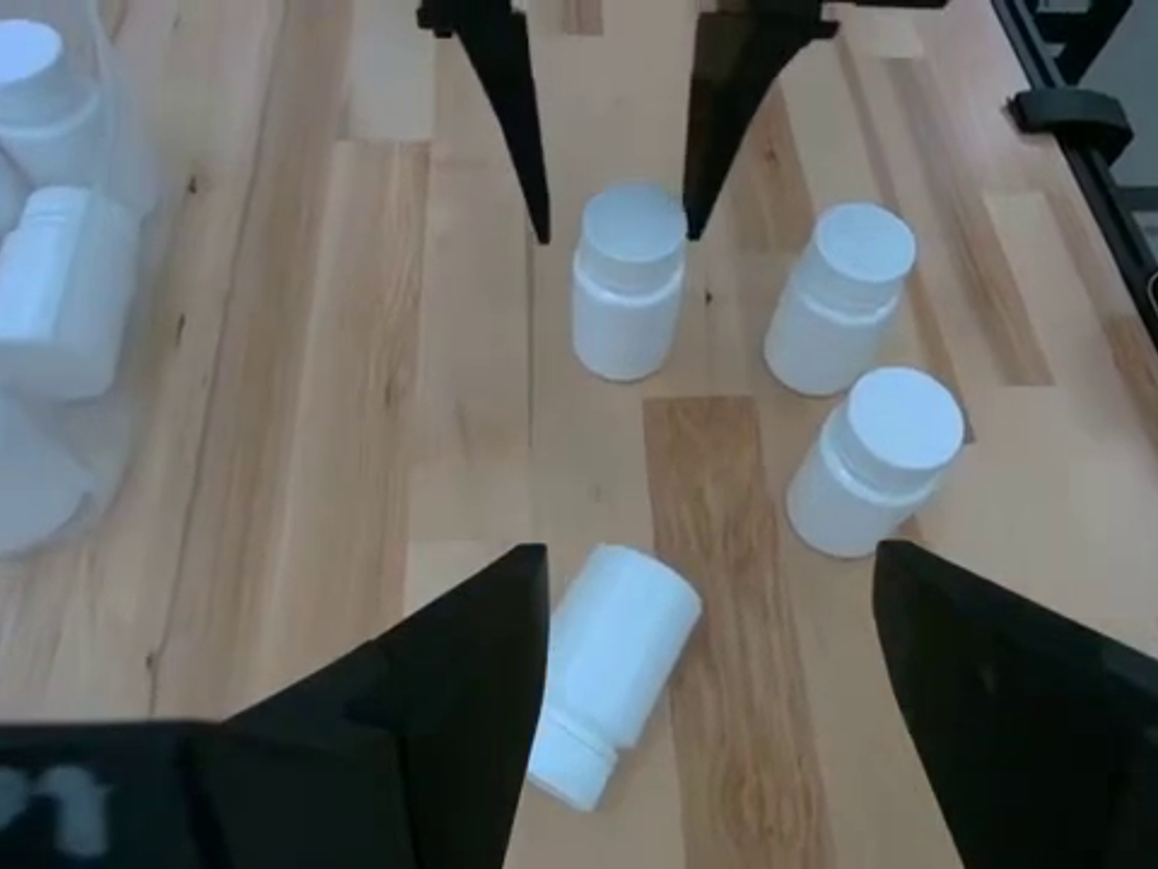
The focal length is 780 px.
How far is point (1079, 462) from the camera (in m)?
0.313
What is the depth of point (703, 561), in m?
0.280
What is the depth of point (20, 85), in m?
0.267
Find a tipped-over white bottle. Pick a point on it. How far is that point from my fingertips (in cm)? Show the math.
Where the fingertips would meet: at (722, 579), depth ≈ 11.0 cm
Tipped-over white bottle: at (630, 607), depth ≈ 23.0 cm
Forward = object depth − fingertip depth = 23.0 − 11.0 = 12.0 cm
Right of the fingertips ≈ -1.6 cm
Down from the fingertips ≈ 2.9 cm
Total distance = √(forward² + right² + down²) = √(12.0² + (-1.6)² + 2.9²) = 12.4 cm
